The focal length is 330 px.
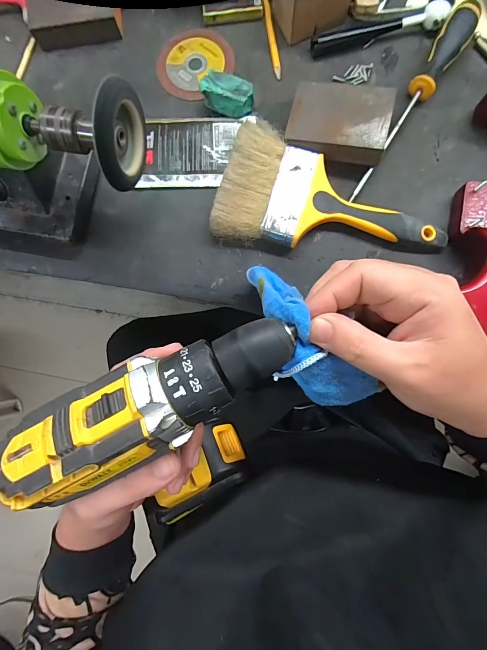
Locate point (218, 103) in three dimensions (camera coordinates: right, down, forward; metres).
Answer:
(-0.027, -0.239, 0.351)

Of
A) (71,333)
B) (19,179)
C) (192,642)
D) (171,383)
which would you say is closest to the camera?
(171,383)

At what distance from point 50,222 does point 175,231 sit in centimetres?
12.6

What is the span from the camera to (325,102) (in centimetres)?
33.5

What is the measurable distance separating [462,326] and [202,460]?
244 millimetres

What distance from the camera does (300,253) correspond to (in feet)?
1.138

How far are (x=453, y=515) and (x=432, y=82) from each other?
41.3 cm

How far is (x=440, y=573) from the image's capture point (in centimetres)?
22.3

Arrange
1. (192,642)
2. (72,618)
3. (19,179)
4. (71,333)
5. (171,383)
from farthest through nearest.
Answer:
(71,333) > (19,179) > (72,618) > (192,642) > (171,383)

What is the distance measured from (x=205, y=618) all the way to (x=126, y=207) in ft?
1.234

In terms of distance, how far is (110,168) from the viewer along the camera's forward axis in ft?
0.837

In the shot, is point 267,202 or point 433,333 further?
point 267,202

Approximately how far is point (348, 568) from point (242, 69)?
504 mm

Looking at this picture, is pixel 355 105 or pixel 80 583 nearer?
pixel 80 583

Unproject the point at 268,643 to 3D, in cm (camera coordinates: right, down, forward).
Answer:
(1.5, 19.0, 19.3)

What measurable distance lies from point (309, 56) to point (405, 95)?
0.384 ft

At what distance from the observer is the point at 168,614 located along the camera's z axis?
0.755 ft

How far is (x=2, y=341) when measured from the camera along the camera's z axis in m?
1.136

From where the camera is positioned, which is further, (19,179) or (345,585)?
(19,179)

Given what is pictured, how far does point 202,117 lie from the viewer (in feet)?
1.196

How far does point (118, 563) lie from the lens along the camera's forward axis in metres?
0.303

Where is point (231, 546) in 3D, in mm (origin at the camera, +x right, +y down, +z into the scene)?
(-10, 181, 266)

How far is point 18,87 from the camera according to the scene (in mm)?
263
